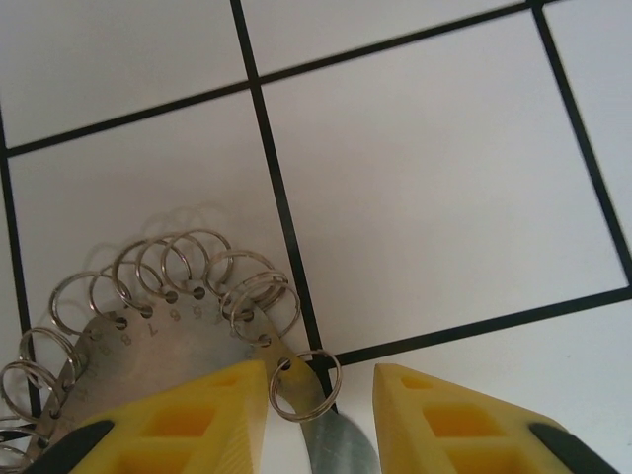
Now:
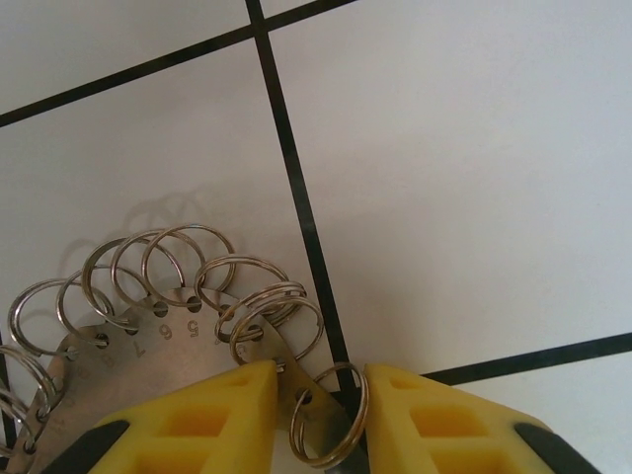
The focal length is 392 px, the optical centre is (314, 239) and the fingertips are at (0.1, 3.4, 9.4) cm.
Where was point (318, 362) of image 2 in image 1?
[295, 336]
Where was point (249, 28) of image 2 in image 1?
[246, 82]
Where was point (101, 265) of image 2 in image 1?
[126, 260]
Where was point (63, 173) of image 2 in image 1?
[87, 190]
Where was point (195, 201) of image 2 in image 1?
[199, 213]
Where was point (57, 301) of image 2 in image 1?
[89, 290]
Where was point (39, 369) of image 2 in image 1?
[69, 346]
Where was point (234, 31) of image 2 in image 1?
[234, 85]
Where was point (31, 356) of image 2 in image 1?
[63, 335]
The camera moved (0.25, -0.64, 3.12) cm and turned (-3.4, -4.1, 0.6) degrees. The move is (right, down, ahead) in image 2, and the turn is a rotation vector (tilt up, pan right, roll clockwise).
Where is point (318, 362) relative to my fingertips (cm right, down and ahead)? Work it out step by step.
In image 1: (295, 336)
Lens distortion: small
Corrected for the turn = (295, 336) rotated by (3.4, 4.1, -0.6) degrees = (324, 312)
Disparity in y = 312 - 362 = -50 px
Pixels from centre = 312 - 239 = 73 px
Depth = (focal length * move down - pixels from centre * move ahead) / disparity = (392 * (-0.64) - 73 * 3.12) / (-50) = (-250.88 - 227.76) / (-50) = -478.64 / (-50) = 9.6 cm
Right of the camera = (x - centre x) * depth / focal length = (318 - 314) * 9.6 / 392 = 0.1 cm
Down from the camera = (y - centre y) * depth / focal length = (362 - 239) * 9.6 / 392 = 3.0 cm
Offset = (right, down, depth) - fingertips = (0.1, 3.0, 9.6) - (0.1, 3.4, 9.4) = (0.0, -0.4, 0.2) cm
Is that point where the fingertips would close? yes
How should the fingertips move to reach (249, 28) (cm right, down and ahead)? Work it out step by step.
In image 1: (246, 82)
Lens distortion: small
Corrected for the turn = (246, 82) rotated by (3.4, 4.1, -0.6) degrees = (271, 57)
Disparity in y = 57 - 28 = 29 px
Pixels from centre = 57 - 239 = -182 px
Depth = (focal length * move down - pixels from centre * move ahead) / disparity = (392 * (-0.64) - (-182) * 3.12) / 29 = (-250.88 - (-567.84)) / 29 = 316.96 / 29 = 10.9 cm
Right of the camera = (x - centre x) * depth / focal length = (249 - 314) * 10.9 / 392 = -1.8 cm
Down from the camera = (y - centre y) * depth / focal length = (28 - 239) * 10.9 / 392 = -5.9 cm
Offset = (right, down, depth) - fingertips = (-1.8, -5.9, 10.9) - (0.1, 3.4, 9.4) = (-1.9, -9.3, 1.5) cm
Is that point where the fingertips would close? no
